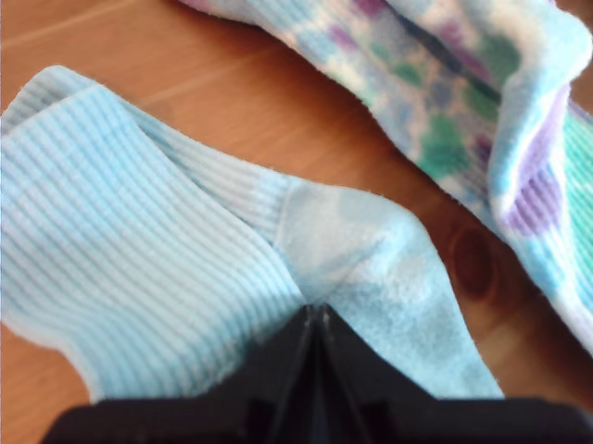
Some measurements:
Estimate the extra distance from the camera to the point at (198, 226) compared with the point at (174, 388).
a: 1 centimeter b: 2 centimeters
b
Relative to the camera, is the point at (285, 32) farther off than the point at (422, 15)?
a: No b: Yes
b
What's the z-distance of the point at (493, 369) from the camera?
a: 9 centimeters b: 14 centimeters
b
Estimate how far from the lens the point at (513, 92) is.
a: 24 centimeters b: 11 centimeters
b
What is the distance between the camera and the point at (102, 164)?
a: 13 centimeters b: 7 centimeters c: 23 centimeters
a
